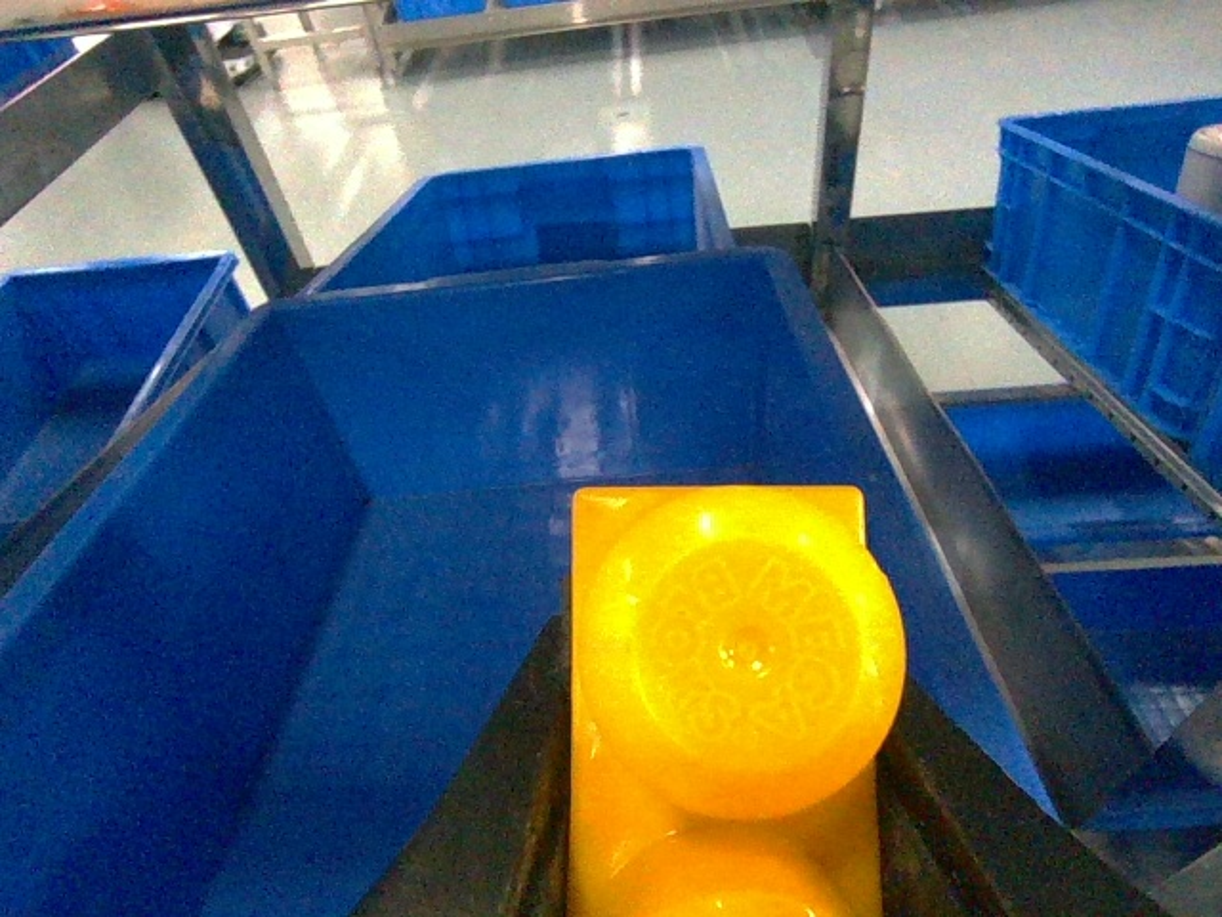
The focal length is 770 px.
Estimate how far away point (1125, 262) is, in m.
0.615
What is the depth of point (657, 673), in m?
0.065
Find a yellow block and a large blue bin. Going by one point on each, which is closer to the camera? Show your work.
Yellow block: at (739, 631), depth ≈ 6.6 cm
Large blue bin: at (604, 209), depth ≈ 91.3 cm
Comparison: 6.6 < 91.3
Closer: yellow block
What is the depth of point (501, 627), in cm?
49.1
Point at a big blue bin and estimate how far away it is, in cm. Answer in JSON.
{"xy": [235, 765], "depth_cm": 40.4}
